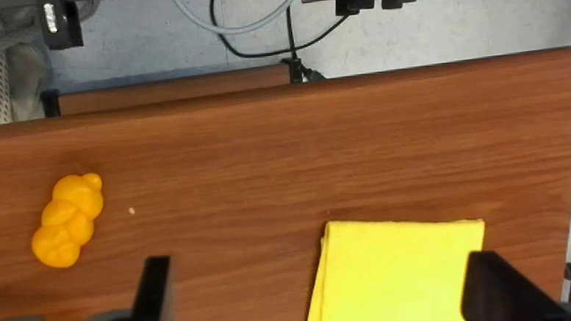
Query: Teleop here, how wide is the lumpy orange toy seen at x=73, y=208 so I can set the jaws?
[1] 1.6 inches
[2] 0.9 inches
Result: [1] 1.6 inches
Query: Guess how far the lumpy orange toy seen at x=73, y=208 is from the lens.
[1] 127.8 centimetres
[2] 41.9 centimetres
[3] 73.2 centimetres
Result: [2] 41.9 centimetres
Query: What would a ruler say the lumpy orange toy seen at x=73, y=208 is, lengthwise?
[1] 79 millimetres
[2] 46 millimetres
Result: [1] 79 millimetres
